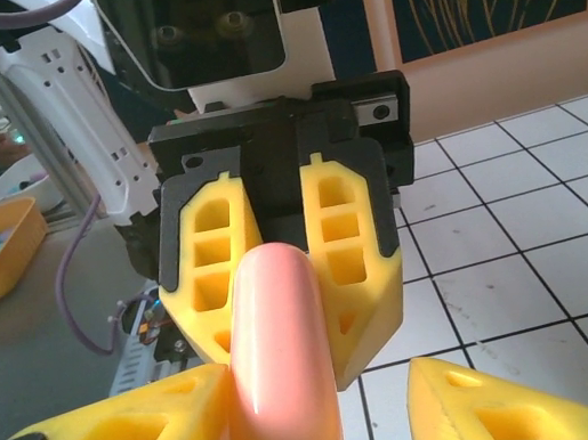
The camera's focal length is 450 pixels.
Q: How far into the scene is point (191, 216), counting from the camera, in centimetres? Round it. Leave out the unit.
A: 14
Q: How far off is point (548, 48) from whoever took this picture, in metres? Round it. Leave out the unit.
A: 0.74
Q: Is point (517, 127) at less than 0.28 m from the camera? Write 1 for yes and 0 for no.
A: 0
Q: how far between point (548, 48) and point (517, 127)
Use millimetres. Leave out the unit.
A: 171
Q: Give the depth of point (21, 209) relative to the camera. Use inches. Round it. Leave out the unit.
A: 34
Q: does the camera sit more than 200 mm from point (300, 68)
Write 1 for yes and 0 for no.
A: 0
